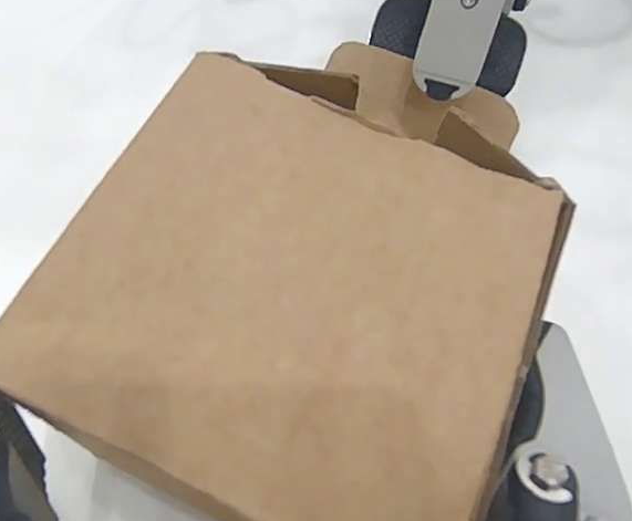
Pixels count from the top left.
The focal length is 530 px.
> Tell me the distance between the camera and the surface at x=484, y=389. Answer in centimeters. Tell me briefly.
The depth at the surface at x=484, y=389 is 9.0 cm.
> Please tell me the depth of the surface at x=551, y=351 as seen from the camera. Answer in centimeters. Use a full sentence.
From the viewpoint of this photo, the surface at x=551, y=351 is 10.9 cm away.
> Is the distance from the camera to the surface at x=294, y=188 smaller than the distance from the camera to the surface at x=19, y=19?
Yes.
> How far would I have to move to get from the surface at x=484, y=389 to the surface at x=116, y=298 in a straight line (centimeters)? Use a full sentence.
The actual distance between the surface at x=484, y=389 and the surface at x=116, y=298 is close to 6.3 cm.
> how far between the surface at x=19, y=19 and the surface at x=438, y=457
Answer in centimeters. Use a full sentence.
Measured in 3D, the distance from the surface at x=19, y=19 to the surface at x=438, y=457 is 24.9 cm.
